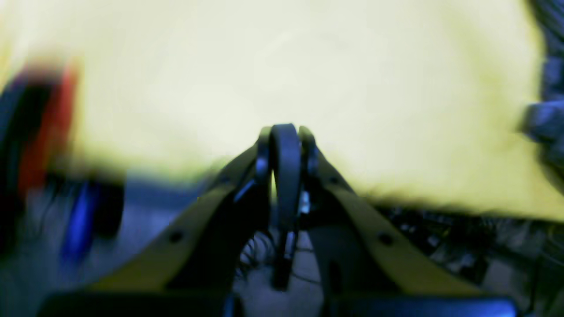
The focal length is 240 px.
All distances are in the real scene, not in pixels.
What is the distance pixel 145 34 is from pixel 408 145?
8.36 inches

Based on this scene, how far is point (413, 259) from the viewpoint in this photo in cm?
5.7

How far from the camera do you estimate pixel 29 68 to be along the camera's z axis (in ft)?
0.484

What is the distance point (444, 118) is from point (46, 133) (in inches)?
11.48

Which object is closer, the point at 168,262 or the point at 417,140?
the point at 168,262

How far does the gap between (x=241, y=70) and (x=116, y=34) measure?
0.276 ft

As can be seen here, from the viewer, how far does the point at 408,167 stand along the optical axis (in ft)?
0.646

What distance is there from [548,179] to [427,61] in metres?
0.168

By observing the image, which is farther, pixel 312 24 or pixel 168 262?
pixel 312 24

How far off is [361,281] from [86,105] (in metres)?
0.189

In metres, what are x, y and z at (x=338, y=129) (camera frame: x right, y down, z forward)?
(0.040, -0.025, 0.186)

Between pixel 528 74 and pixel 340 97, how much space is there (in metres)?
0.186

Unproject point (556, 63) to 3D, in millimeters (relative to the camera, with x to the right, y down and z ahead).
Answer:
(256, -93, 221)

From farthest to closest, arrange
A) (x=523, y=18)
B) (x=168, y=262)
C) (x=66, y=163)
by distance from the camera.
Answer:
(x=523, y=18) → (x=66, y=163) → (x=168, y=262)

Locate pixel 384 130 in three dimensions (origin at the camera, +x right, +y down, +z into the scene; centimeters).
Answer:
(7.8, -2.5, 19.2)

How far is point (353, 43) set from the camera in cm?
18.6

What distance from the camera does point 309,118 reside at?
18.2 centimetres

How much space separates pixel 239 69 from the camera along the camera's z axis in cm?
17.2

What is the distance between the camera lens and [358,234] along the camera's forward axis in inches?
2.55

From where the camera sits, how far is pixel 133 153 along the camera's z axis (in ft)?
0.530

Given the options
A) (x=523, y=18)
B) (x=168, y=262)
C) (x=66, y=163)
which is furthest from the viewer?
(x=523, y=18)

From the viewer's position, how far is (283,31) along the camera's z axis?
178 millimetres
